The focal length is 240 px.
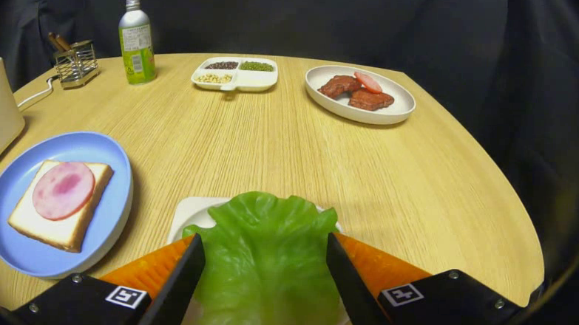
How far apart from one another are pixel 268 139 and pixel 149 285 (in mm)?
238

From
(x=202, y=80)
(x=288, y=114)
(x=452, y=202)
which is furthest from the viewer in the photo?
(x=202, y=80)

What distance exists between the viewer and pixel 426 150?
32.0 cm

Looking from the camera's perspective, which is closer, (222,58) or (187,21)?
(222,58)

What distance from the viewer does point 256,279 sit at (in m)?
0.133

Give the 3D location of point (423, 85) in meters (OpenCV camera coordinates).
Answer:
(0.446, -0.275, 0.669)

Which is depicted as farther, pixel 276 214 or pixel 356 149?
pixel 356 149

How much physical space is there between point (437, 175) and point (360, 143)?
118 millimetres

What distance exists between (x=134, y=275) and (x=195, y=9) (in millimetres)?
722

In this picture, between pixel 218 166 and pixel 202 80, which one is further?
pixel 202 80

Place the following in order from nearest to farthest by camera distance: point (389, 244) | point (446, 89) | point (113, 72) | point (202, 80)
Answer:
1. point (389, 244)
2. point (202, 80)
3. point (113, 72)
4. point (446, 89)

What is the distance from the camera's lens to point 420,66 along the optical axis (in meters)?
0.628

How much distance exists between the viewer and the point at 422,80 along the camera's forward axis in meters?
0.658

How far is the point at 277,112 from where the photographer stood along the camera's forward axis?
1.153 ft

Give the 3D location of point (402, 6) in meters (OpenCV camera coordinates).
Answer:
(0.341, -0.492, 0.492)

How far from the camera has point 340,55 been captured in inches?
24.61

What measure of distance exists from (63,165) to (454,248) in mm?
420

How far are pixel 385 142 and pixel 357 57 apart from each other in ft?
1.451

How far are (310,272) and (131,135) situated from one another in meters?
0.278

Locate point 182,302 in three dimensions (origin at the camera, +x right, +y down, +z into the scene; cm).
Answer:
(-4.9, 8.0, 9.0)

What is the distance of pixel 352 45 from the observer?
0.598 m

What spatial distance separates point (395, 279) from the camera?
3.58 inches

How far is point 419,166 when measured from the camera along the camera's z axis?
0.288m
